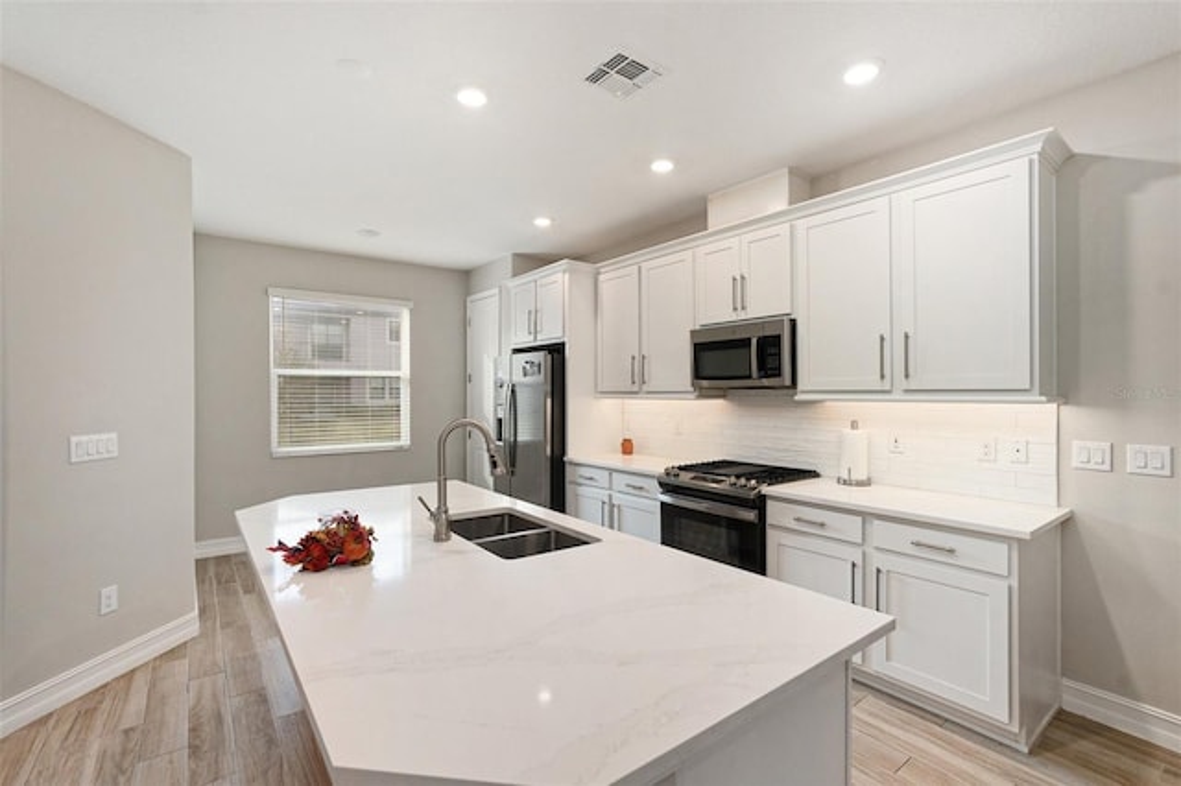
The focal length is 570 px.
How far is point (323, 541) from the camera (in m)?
1.637
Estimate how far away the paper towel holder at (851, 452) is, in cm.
296.9
